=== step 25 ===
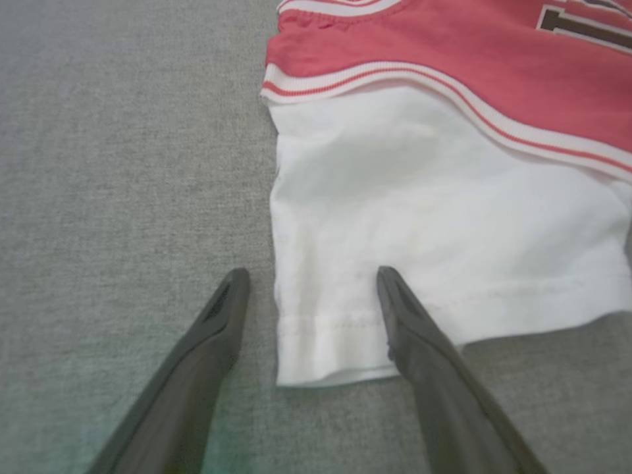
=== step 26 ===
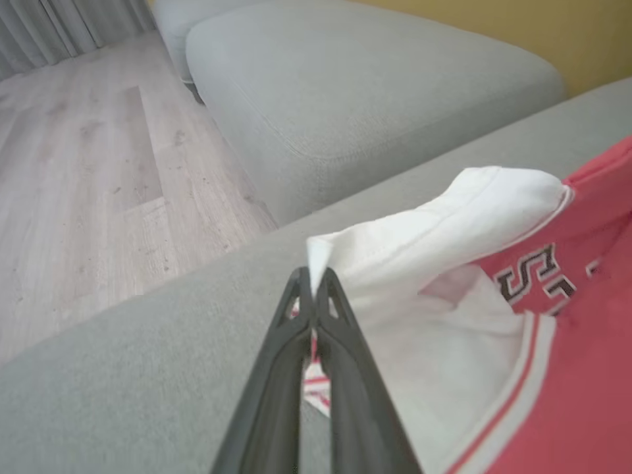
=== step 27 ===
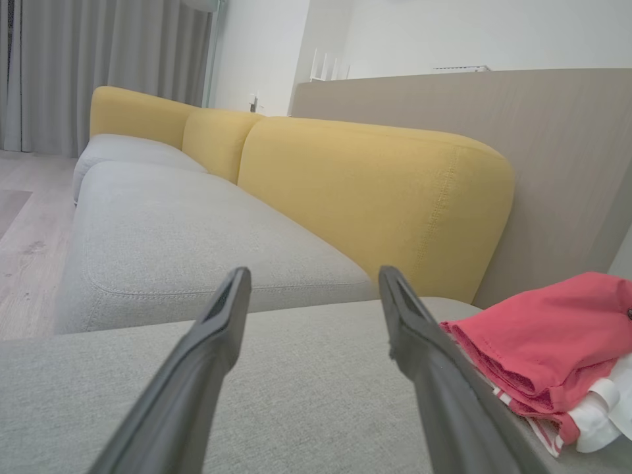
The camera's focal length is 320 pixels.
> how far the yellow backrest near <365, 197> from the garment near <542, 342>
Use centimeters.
55.8 cm.
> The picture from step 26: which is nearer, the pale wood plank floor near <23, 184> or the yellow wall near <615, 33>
The yellow wall.
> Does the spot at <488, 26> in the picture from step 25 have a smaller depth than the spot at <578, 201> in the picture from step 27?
Yes.
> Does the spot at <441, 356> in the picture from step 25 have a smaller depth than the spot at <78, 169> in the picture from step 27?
Yes.
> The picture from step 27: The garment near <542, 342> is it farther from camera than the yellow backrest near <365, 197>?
No.
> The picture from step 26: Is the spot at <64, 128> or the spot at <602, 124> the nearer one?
The spot at <602, 124>.
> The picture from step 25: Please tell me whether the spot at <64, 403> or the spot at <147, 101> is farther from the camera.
The spot at <147, 101>.
